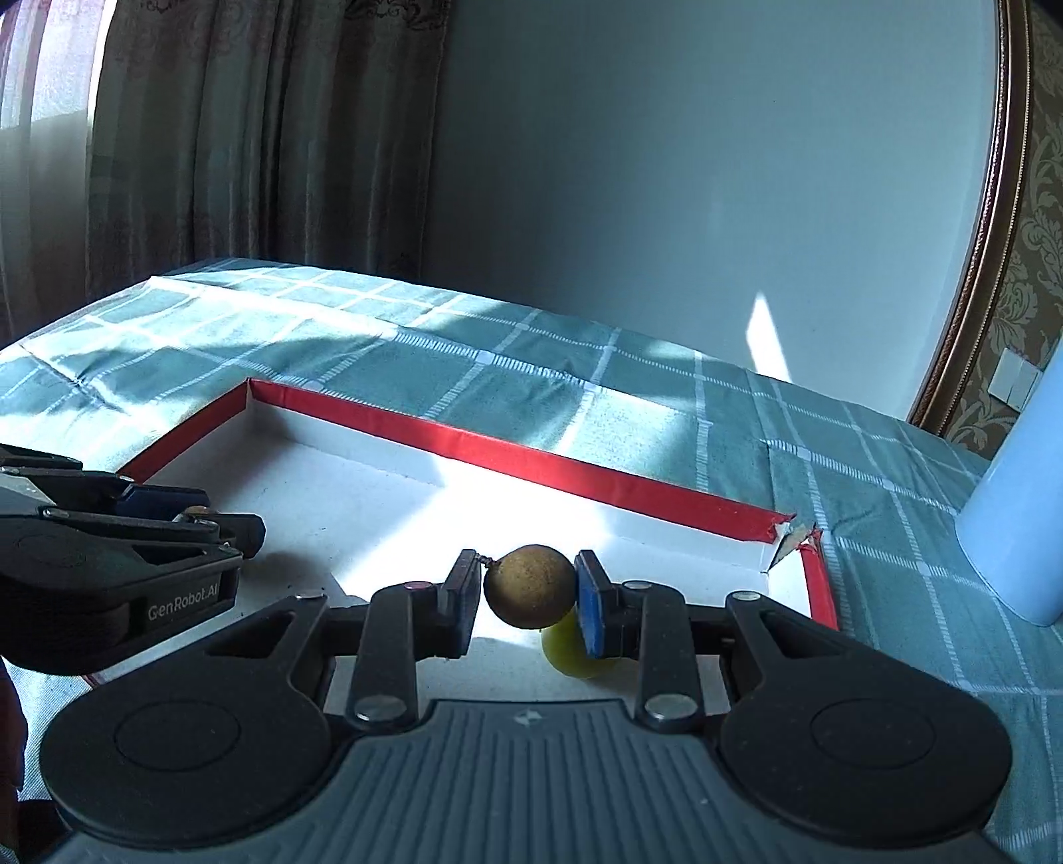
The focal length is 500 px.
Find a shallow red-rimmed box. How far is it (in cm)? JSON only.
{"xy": [367, 499], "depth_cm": 24.5}
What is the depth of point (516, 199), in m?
1.07
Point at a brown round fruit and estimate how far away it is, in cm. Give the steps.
Pixel: (529, 586)
Opposite edges: (491, 608), (573, 568)
Span in pixels = sqrt((573 - 491)^2 + (608 - 568)^2) = 91 px
Actual span ≈ 2.5 cm
Depth = focal length * actual span / span in pixels = 500 * 2.5 / 91 = 13.7 cm
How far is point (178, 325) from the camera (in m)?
0.39
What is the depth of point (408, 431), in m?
0.26
